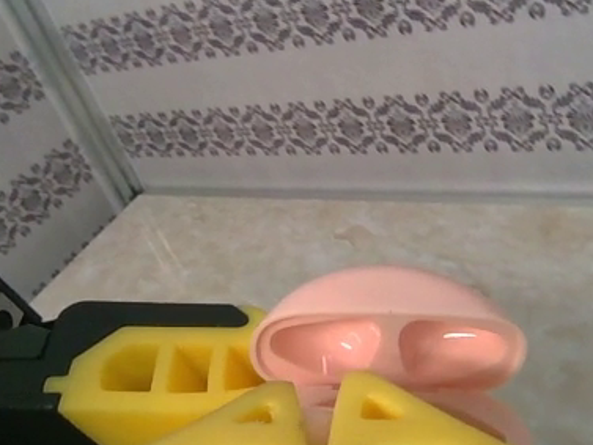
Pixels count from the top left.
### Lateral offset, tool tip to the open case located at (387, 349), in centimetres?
1.2 cm to the right

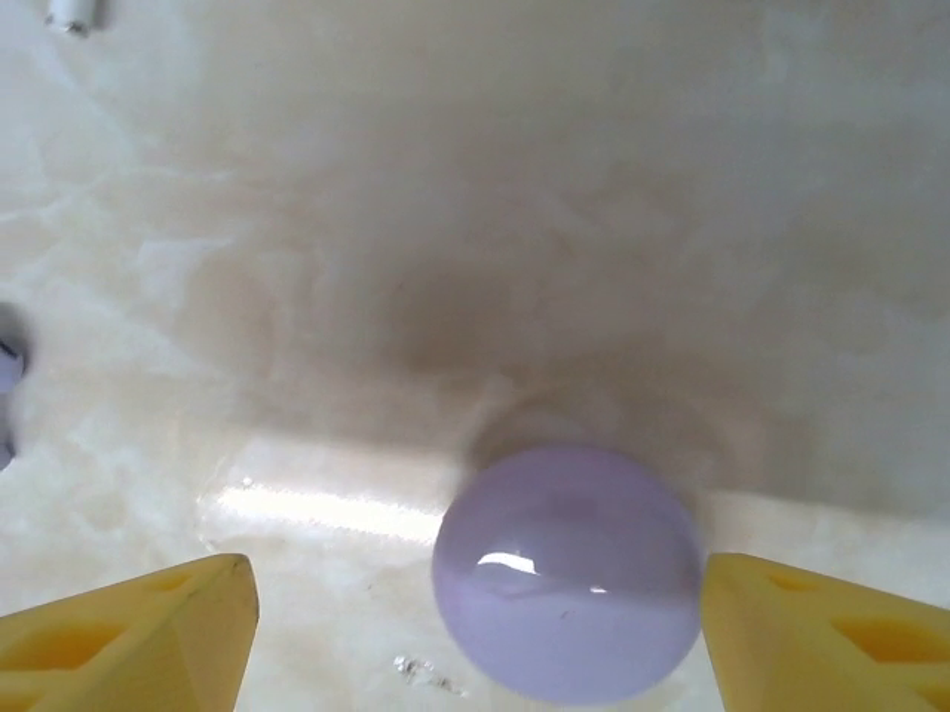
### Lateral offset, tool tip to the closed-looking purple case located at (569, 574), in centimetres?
1.5 cm to the right

